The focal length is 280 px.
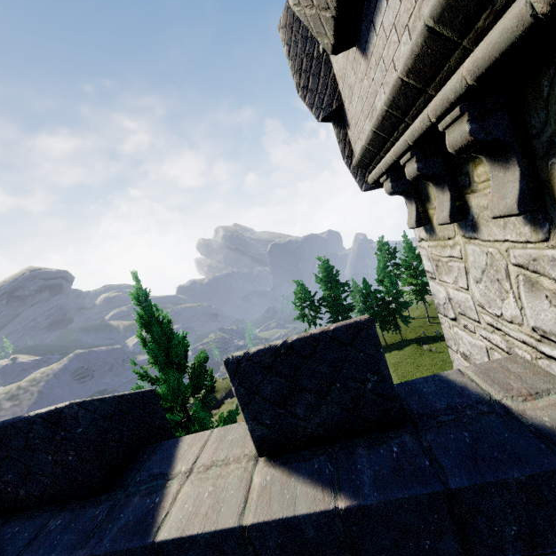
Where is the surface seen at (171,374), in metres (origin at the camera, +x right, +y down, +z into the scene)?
(-3.32, 3.02, 8.87)

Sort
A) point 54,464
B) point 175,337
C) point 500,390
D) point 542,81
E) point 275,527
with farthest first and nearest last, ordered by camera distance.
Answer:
point 175,337 > point 54,464 > point 500,390 > point 275,527 > point 542,81

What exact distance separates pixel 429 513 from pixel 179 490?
2017 millimetres

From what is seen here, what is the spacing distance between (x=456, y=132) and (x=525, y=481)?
90.2 inches

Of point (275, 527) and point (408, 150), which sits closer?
point (275, 527)

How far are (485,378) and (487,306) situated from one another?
863 millimetres

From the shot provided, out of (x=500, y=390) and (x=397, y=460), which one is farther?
(x=500, y=390)

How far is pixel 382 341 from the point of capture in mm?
39323

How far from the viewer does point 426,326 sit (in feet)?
130

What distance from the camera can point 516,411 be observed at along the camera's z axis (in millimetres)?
2129

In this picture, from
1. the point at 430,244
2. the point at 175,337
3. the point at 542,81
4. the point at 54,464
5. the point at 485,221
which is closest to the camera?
the point at 542,81

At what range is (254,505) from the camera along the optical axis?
2.09 metres

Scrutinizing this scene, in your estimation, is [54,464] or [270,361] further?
[54,464]

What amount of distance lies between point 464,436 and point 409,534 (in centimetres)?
76

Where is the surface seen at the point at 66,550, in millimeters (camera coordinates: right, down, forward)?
(-1710, 2198, 2287)

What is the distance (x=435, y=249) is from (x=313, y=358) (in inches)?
105

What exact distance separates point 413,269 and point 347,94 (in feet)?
126

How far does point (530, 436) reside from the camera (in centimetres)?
189

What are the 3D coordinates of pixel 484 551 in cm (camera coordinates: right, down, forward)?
(130, 172, 177)

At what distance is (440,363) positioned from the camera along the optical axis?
81.7 feet

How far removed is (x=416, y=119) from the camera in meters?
2.60

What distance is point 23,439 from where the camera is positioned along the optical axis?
2.90m

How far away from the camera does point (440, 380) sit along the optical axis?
9.15 feet
